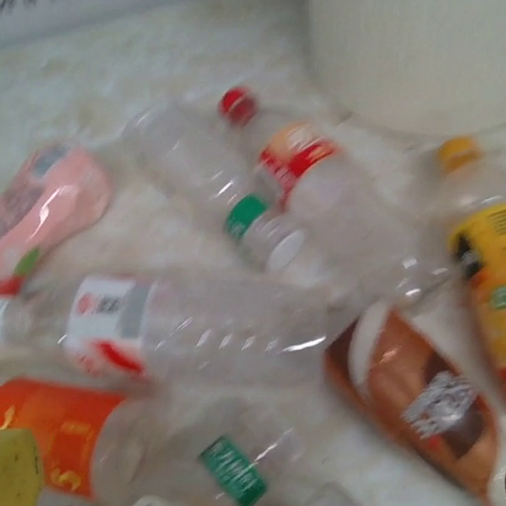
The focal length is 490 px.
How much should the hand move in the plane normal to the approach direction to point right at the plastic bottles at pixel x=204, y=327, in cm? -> 4.1 cm to the left, 7.9 cm down
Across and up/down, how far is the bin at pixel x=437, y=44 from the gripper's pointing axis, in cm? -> 11.7 cm to the right, 7.4 cm up
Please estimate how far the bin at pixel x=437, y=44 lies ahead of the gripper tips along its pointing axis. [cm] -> Approx. 31.2 cm
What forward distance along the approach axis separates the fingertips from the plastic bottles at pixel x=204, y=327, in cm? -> Approx. 17.8 cm
